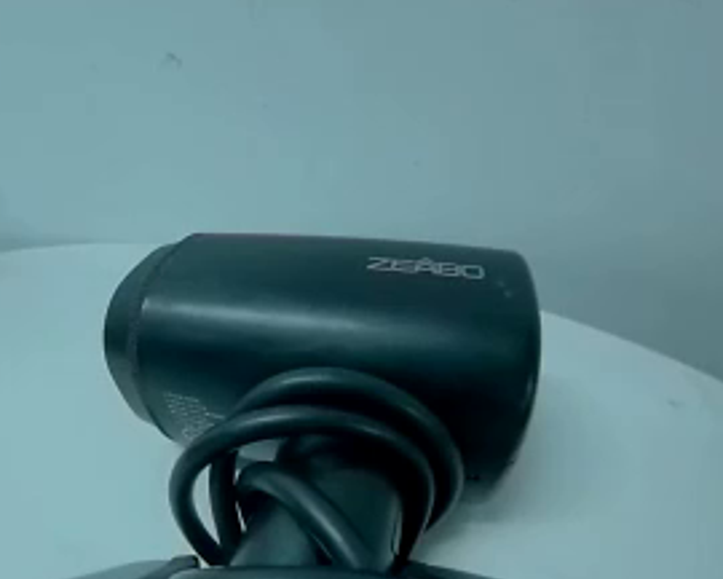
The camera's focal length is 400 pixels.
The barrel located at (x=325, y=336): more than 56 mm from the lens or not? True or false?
True
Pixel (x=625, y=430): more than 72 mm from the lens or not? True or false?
True
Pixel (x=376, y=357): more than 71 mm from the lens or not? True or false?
True
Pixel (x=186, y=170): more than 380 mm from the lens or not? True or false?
False
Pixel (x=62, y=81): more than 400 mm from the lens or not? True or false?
False
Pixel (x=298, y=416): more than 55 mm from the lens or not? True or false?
True
